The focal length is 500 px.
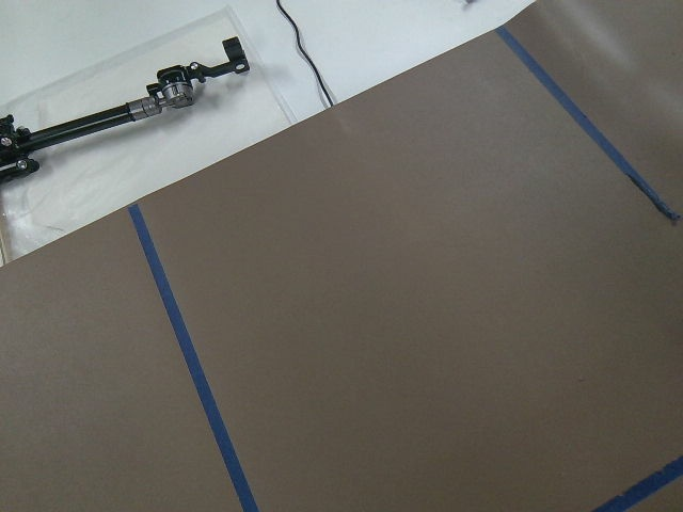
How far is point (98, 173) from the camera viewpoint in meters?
0.599

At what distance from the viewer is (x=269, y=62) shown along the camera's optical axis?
644mm

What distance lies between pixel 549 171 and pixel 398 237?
0.147m

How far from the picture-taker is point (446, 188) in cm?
44.2

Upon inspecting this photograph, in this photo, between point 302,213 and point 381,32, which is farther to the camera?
point 381,32

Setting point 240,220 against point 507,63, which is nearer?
point 240,220

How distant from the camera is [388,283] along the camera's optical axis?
1.359 feet

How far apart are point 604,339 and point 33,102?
713mm

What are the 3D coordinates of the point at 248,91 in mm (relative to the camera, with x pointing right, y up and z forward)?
(-119, 213, 629)

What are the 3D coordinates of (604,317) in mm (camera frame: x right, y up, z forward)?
(205, -46, 388)

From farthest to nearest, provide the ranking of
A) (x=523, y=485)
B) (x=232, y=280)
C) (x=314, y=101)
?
(x=314, y=101)
(x=232, y=280)
(x=523, y=485)

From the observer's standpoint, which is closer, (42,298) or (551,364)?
(551,364)

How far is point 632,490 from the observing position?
1.124 feet

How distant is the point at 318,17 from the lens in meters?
0.667

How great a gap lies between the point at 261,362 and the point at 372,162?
0.670 feet

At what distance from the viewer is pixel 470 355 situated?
15.22 inches

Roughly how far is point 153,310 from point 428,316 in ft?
0.761

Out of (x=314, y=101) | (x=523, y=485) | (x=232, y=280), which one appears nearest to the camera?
(x=523, y=485)

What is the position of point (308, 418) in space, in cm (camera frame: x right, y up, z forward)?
(-2.5, -12.2, 38.0)

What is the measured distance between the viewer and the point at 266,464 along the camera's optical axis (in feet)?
1.215

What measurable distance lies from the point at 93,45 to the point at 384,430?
2.090ft

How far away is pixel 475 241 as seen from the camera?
421 millimetres

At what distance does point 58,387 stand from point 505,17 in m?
0.651
